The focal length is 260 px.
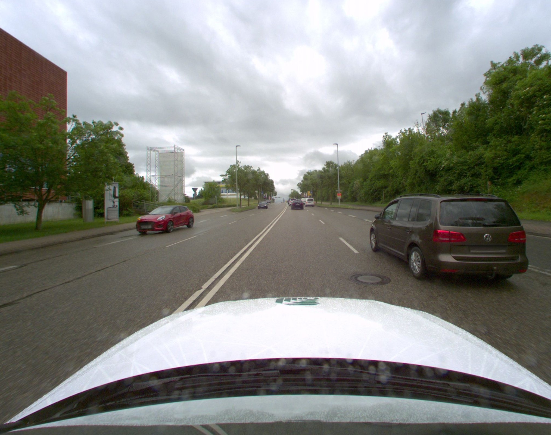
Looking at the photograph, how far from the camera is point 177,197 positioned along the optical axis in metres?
42.8

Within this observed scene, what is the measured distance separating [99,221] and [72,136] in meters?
9.44

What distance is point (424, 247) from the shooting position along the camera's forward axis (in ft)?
15.3

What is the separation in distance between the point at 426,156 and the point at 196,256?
21.0m

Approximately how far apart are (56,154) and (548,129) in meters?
26.3

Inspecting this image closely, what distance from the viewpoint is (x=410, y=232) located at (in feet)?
16.8

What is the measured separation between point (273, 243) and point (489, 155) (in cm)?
1615

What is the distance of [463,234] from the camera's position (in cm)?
357

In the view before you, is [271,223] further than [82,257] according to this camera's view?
Yes

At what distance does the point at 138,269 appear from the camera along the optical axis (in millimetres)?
6600

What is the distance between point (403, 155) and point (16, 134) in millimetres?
30537

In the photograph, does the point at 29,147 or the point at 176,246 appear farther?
the point at 29,147

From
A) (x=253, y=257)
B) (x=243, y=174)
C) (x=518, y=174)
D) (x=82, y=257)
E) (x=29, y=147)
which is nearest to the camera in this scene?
(x=253, y=257)

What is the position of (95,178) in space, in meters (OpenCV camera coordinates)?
(-12.95, -2.84, 20.02)

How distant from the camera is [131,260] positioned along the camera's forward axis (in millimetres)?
7876

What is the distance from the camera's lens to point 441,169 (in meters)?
20.5

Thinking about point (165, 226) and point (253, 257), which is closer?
point (253, 257)

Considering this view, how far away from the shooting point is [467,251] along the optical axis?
375 centimetres

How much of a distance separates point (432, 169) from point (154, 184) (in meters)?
36.5

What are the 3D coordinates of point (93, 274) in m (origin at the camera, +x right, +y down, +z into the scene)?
(-4.15, 1.26, 6.51)

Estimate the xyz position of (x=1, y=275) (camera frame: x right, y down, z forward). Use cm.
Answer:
(-663, 137, 705)

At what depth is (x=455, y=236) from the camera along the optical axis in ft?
12.7

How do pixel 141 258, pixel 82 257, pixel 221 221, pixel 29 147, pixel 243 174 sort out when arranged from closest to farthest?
1. pixel 141 258
2. pixel 82 257
3. pixel 29 147
4. pixel 221 221
5. pixel 243 174
